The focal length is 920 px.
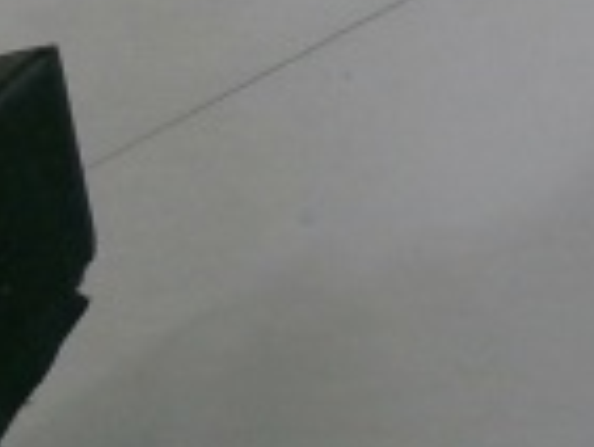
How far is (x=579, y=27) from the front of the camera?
14.7 centimetres

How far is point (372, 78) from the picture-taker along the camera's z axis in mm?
143

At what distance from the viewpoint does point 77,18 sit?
0.481 feet

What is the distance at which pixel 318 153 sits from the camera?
138 millimetres

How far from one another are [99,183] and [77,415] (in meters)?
0.03

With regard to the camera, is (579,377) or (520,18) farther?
(520,18)

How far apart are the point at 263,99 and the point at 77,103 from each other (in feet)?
0.09

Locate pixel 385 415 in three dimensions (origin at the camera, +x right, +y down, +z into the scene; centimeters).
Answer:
(1.2, 2.5, 12.3)

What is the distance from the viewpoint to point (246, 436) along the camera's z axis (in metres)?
0.12

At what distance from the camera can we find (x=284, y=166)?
0.450 feet

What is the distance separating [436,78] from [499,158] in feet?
0.06

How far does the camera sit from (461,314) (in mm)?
128

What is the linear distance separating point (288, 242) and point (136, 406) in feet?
0.10

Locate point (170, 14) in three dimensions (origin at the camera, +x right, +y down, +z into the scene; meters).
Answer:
(-0.019, -0.033, 0.147)

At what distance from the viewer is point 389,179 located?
0.448 ft

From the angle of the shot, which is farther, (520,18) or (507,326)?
(520,18)

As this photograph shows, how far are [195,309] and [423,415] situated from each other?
34 millimetres

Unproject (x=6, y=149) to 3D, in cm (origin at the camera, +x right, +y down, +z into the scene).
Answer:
(-2.3, -0.6, 7.8)

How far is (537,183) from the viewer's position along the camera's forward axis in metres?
0.14

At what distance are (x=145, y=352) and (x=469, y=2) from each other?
0.07 metres
